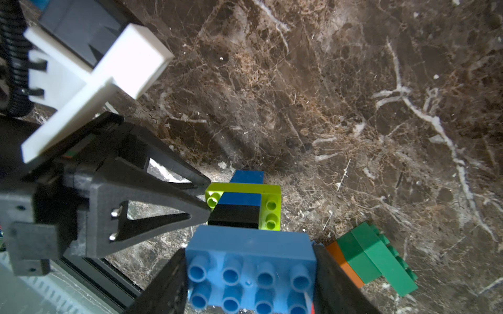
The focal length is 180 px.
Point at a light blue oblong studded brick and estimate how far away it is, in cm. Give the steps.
Pixel: (250, 261)
Endpoints: (186, 266), (315, 277)
Apparent size = sqrt((315 - 186)^2 + (277 - 266)^2) = 129 px
Actual size: about 6.1 cm
Distance = focal length * actual size / apparent size = 180 * 6.1 / 129 = 8.5 cm
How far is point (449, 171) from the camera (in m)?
0.180
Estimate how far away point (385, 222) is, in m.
0.198
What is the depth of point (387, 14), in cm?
15.8
